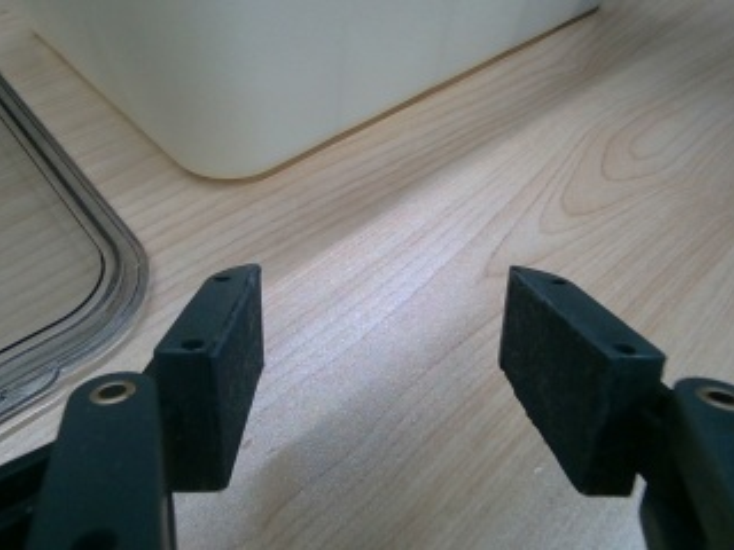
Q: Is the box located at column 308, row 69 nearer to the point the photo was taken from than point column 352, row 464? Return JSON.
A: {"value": false}
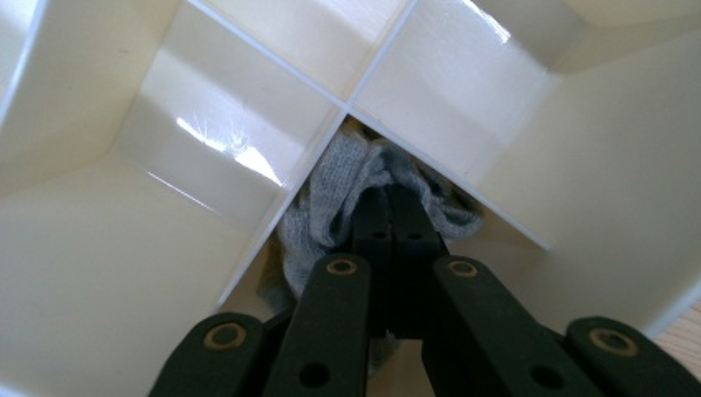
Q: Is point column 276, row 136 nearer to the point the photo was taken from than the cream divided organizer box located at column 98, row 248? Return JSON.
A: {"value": false}
